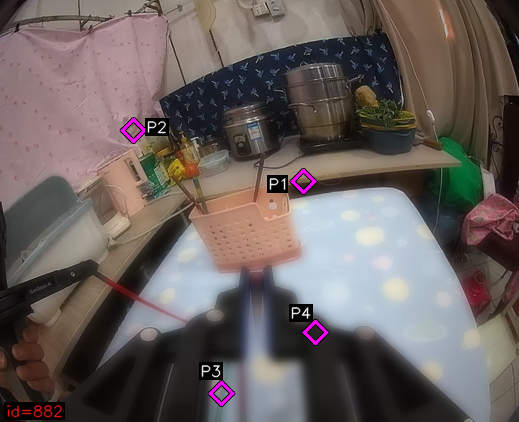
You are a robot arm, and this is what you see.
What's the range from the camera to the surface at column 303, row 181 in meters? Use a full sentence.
From the viewpoint of this photo, the surface at column 303, row 181 is 0.683 m away.
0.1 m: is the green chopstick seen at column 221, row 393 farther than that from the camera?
yep
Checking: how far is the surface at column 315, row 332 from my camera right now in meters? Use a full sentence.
The z-distance from the camera to the surface at column 315, row 332 is 0.063 m.
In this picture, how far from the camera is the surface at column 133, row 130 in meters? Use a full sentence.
Seen from the camera, the surface at column 133, row 130 lies at a depth of 1.037 m.
